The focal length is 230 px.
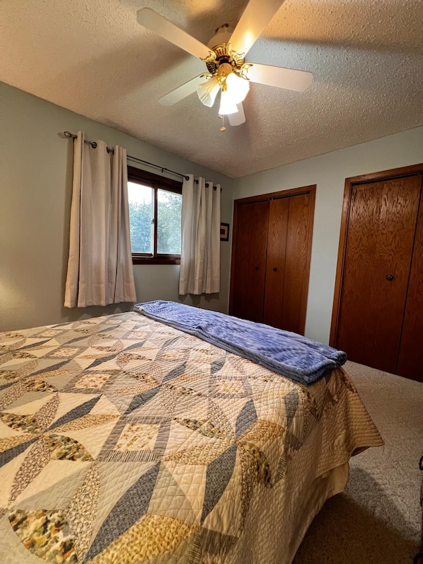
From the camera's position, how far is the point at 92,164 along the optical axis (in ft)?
7.39

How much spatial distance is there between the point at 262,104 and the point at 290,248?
1720 millimetres

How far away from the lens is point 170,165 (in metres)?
2.89

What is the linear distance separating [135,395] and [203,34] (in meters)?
1.93

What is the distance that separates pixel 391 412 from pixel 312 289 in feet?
4.80

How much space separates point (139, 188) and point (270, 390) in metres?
2.66

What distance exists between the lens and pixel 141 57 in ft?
4.92

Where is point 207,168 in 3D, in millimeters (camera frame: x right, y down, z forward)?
(-53, -1639, 3320)

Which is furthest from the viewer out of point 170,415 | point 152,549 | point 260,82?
point 260,82

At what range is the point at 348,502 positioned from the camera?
3.69ft

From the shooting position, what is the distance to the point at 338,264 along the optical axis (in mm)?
2674

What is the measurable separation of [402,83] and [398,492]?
8.32 feet

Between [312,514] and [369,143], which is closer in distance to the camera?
[312,514]

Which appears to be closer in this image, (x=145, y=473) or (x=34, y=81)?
(x=145, y=473)

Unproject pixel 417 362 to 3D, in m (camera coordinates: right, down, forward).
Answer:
(1.99, 0.78, 2.21)

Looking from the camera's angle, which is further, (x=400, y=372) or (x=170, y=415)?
(x=400, y=372)

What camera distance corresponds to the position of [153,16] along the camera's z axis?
1.01m

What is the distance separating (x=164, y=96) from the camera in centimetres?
155

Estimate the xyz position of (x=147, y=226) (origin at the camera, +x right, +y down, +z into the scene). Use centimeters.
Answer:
(-79, -69, 285)

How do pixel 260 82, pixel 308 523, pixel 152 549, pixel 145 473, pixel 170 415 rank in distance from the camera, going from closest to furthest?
pixel 152 549 < pixel 145 473 < pixel 170 415 < pixel 308 523 < pixel 260 82

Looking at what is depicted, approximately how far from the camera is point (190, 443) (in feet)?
1.87

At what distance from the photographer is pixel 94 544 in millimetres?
377

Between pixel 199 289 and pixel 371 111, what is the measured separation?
101 inches
